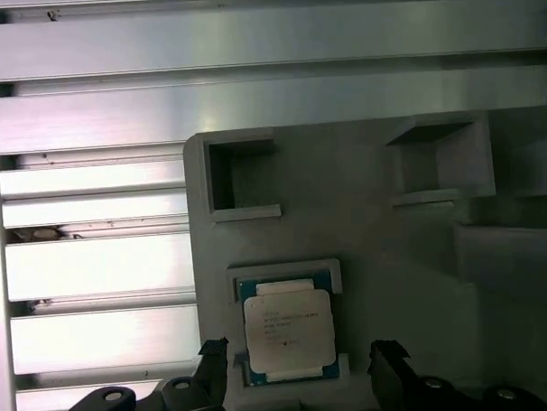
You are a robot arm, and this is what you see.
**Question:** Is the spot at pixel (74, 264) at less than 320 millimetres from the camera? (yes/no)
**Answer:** yes

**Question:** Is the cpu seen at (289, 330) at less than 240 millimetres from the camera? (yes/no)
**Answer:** yes

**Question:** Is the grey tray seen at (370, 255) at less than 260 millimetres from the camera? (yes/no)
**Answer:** yes

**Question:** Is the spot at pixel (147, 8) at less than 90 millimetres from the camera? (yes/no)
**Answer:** no

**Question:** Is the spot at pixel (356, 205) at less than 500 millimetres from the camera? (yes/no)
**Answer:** yes

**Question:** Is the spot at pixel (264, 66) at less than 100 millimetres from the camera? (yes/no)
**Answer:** no

